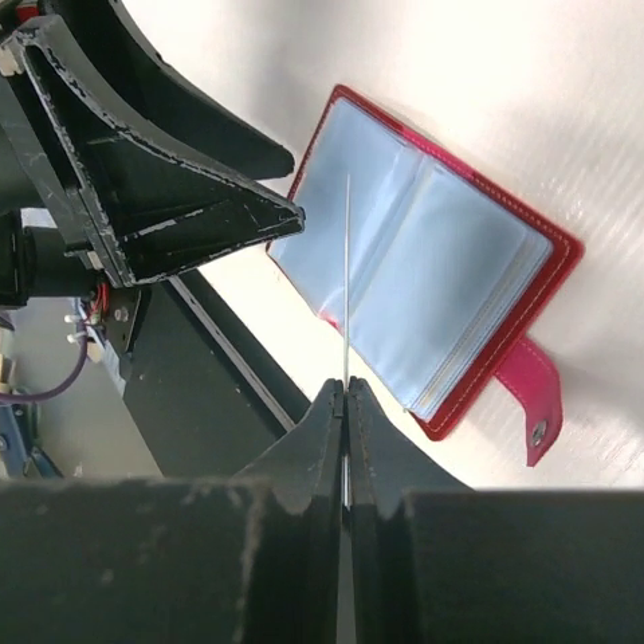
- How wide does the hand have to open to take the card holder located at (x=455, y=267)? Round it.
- It measures about 9 cm.
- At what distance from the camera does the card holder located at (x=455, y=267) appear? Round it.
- That's 22 cm.
